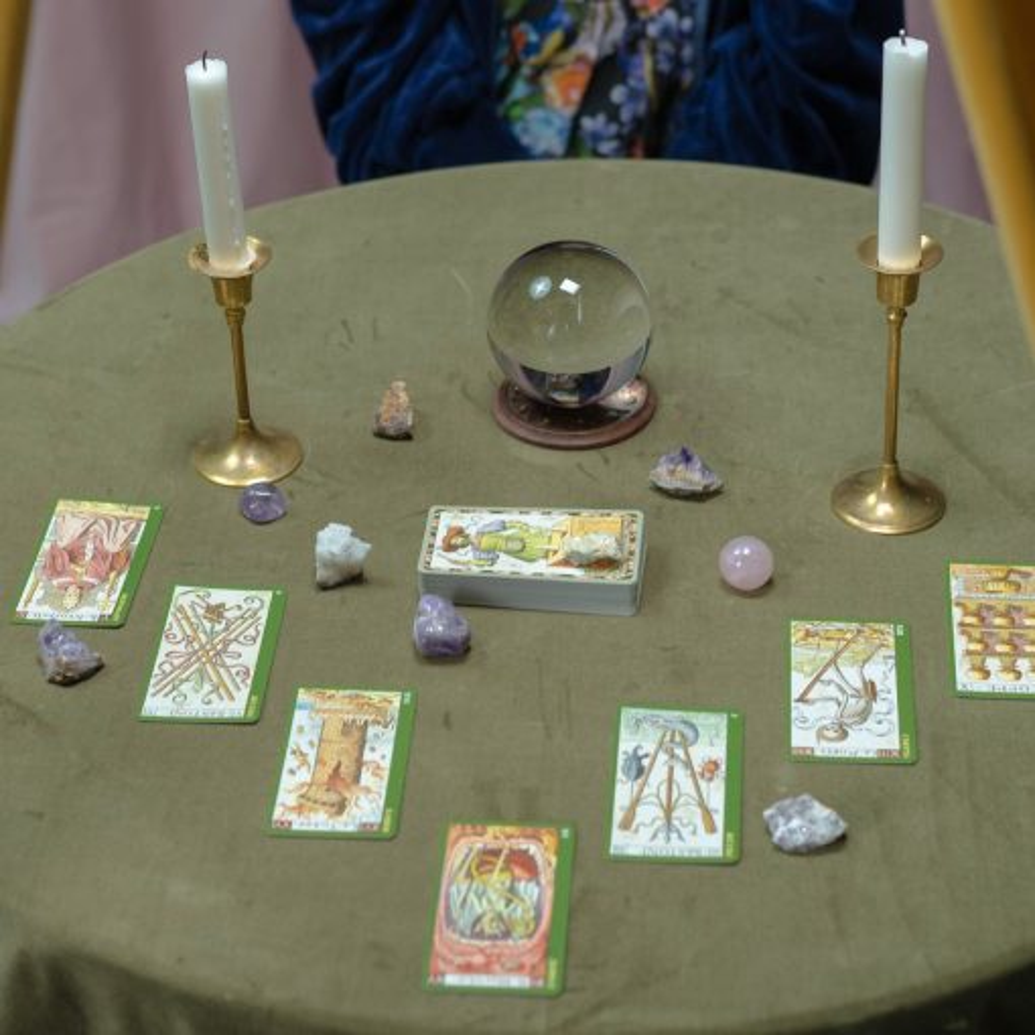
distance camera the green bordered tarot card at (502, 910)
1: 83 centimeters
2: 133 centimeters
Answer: 2
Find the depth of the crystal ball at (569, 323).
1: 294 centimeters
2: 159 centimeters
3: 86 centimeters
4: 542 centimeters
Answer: 2
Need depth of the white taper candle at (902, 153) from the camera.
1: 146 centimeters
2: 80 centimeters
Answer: 1
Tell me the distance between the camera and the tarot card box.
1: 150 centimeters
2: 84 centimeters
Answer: 1
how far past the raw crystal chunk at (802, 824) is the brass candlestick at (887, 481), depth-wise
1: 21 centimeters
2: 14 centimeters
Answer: 1
